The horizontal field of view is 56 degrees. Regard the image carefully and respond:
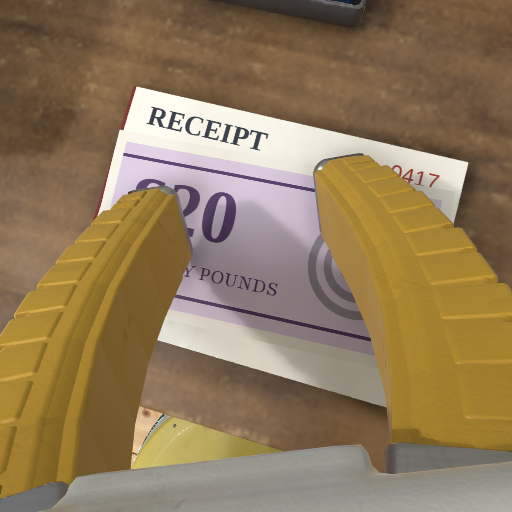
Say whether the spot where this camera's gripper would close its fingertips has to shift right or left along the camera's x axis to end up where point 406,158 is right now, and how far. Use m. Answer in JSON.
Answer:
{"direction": "right", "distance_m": 0.062}

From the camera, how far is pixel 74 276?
0.116 m

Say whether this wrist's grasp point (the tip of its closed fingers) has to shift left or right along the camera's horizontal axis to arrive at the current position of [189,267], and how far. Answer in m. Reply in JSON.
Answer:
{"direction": "left", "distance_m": 0.025}

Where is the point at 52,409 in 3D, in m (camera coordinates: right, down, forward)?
(-0.034, 0.026, 0.080)

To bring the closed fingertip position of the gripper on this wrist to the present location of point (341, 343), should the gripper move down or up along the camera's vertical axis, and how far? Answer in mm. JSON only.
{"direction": "down", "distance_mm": 48}

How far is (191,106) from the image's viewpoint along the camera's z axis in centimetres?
20.1

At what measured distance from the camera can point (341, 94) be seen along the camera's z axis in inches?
8.02

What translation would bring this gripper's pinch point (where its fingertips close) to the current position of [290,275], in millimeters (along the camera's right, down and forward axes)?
(16, 22, 22)

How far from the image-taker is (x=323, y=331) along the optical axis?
0.610 ft

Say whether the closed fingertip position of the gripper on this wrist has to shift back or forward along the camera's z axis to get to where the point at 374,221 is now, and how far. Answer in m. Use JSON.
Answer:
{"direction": "back", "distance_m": 0.051}

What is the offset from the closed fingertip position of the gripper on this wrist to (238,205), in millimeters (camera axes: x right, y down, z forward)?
(-5, -6, 26)

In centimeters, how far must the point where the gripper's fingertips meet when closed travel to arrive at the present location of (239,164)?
3.6

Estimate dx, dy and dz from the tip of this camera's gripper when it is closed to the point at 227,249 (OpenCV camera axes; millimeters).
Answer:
(-10, 12, 25)

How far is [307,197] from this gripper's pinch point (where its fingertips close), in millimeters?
34

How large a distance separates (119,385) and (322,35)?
171mm

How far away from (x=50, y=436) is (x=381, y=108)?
0.177 meters

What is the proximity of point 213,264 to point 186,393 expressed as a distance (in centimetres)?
5.5

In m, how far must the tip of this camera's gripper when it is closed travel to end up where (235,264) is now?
0.031

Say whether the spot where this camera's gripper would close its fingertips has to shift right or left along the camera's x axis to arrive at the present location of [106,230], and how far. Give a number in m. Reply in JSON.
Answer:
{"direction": "left", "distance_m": 0.041}

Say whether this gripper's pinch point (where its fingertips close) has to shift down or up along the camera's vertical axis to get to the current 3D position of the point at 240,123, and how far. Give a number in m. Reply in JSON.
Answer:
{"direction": "up", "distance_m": 0.040}
